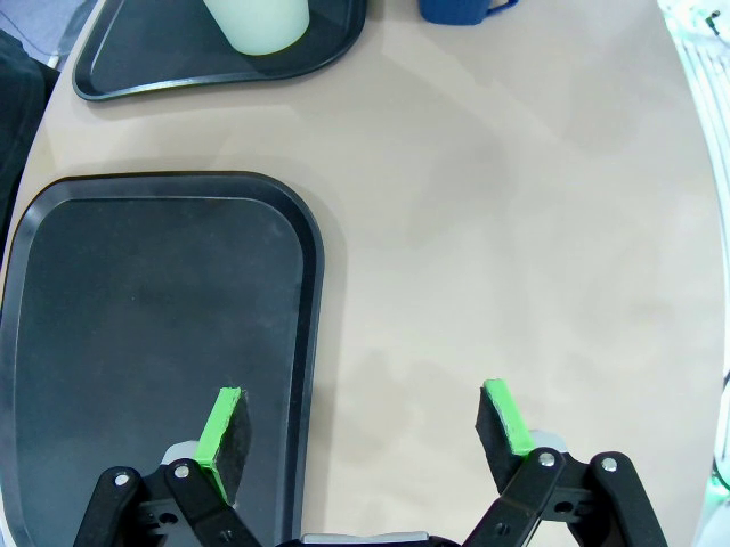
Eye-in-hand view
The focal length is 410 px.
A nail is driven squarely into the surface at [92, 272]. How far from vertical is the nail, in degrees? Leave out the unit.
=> 1
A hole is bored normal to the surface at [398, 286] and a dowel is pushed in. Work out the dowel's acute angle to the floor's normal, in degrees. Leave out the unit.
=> 0
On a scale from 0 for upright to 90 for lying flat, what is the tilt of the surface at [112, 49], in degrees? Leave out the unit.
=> 90
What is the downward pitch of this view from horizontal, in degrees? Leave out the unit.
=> 79
